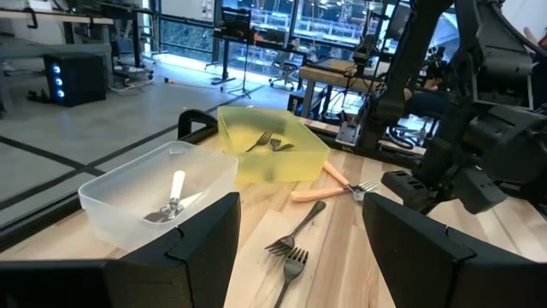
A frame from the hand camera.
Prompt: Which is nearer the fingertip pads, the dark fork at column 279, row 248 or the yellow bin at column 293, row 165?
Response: The dark fork.

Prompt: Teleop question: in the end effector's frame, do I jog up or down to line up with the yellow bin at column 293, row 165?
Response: Down.

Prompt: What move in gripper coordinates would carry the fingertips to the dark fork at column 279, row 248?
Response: Left by 0.6 cm, then down by 18.3 cm, then forward by 20.5 cm.

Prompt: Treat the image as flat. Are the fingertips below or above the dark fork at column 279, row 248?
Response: Above.

